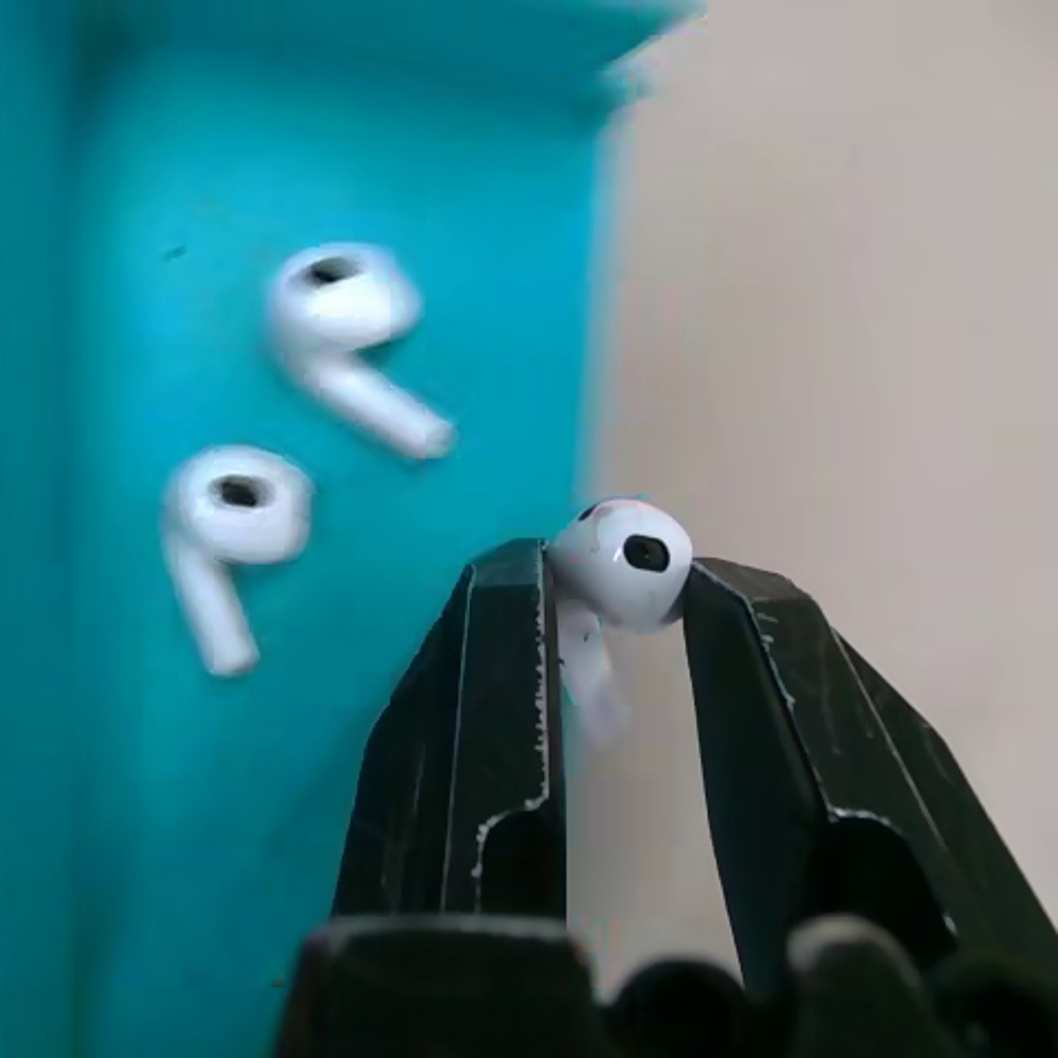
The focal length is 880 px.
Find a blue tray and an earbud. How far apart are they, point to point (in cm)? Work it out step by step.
Blue tray: pixel (153, 148), depth ~ 11.7 cm
Earbud: pixel (338, 303), depth ~ 11.8 cm
Difference across the image ~ 3.2 cm
Depth difference = 11.8 - 11.7 = 0.1 cm
Total distance = sqrt(difference across the image**2 + depth difference**2) = sqrt(3.2**2 + 0.1**2) = 3.2 cm
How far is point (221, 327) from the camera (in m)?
0.120
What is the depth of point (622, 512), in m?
0.103
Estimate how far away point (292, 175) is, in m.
0.122
